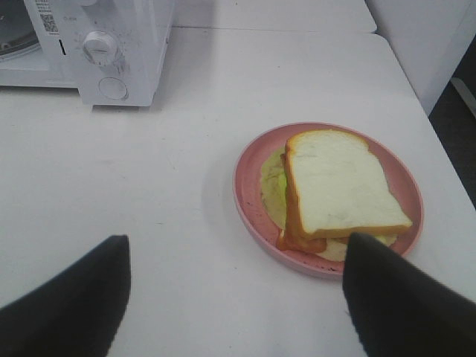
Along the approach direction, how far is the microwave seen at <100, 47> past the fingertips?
349 mm

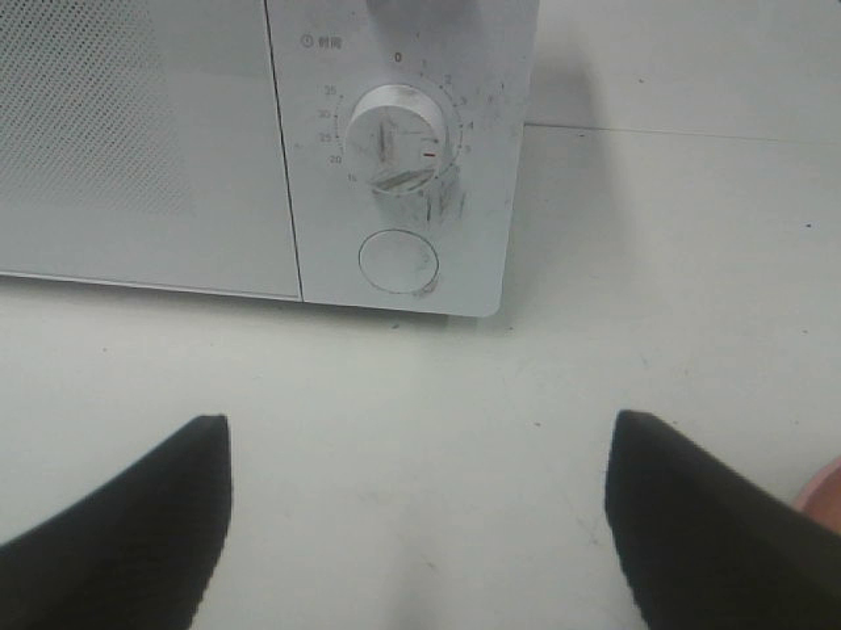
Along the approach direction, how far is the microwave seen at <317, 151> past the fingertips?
164 mm

